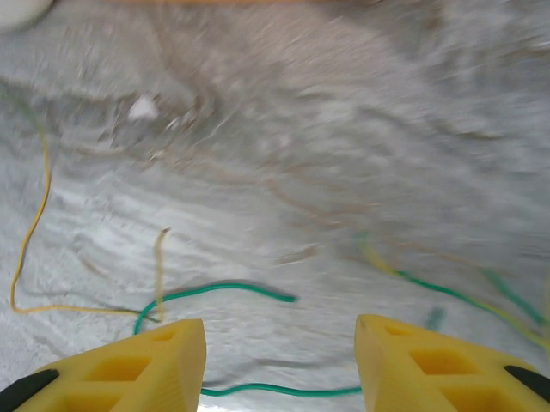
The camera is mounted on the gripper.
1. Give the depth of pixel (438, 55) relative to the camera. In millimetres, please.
about 203 mm
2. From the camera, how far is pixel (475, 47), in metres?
about 0.200 m
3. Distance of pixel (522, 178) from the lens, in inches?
about 7.2 in
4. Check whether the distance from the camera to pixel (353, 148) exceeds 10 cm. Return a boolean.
true
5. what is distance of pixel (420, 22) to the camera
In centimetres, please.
about 20.9 cm
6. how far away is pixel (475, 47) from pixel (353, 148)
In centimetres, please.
about 9.6 cm
